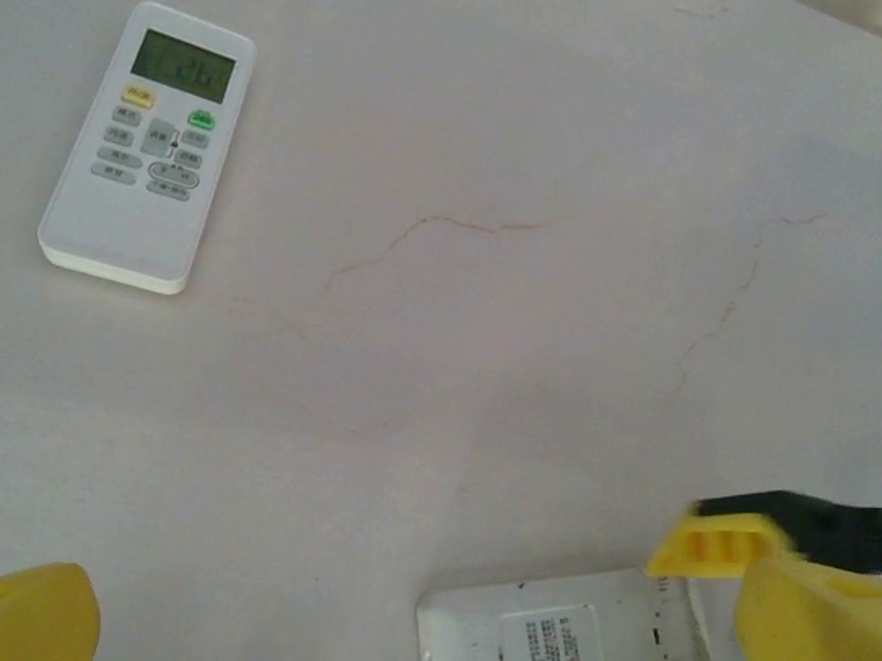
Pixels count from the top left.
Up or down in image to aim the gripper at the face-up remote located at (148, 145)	up
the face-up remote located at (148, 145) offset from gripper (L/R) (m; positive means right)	-0.103
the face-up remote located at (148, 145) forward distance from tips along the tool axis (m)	0.191
